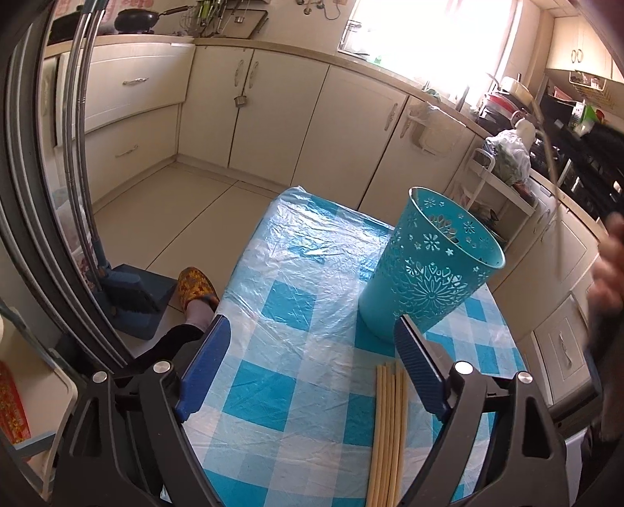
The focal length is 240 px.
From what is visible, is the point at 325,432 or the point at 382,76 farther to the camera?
the point at 382,76

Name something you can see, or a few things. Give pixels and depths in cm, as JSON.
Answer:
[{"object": "table", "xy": [297, 273], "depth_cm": 31.5}, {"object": "teal basket", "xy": [429, 273], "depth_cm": 19.8}]

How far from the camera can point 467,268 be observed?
6.84 inches

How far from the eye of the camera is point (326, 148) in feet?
3.508

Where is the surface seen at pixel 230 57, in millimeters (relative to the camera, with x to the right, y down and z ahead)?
(-391, -944, 823)

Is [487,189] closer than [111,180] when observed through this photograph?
No

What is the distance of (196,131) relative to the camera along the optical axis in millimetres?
1102

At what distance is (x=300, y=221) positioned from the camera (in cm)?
39.7

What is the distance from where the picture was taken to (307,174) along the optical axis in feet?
3.861

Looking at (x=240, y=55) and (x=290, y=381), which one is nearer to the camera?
(x=290, y=381)

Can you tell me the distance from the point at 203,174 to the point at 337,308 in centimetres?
124.7

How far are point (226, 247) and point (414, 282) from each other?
816 millimetres

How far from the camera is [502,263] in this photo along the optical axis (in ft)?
0.611

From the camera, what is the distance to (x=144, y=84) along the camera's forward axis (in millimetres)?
642

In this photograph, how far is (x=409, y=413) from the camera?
8.11 inches

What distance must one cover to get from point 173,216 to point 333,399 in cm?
101.0

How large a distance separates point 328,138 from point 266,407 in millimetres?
1095

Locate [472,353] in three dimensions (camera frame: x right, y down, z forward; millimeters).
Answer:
(254, 157, 295)
